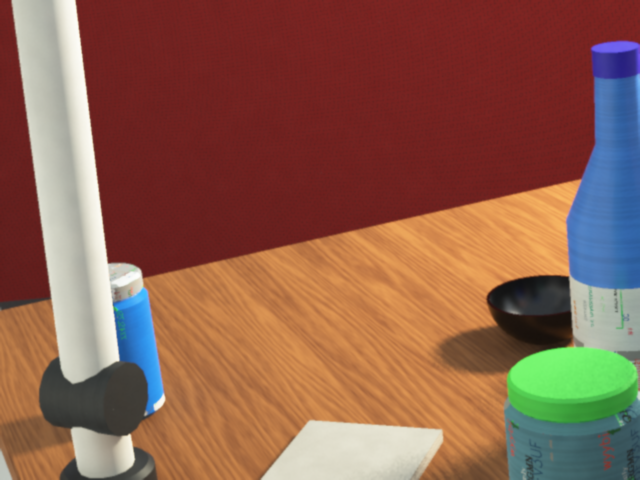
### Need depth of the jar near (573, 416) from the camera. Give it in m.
0.845m

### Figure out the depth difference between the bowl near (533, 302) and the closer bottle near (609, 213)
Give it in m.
0.356m

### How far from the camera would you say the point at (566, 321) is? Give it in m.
1.261m

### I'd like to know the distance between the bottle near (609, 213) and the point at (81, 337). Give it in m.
0.363m

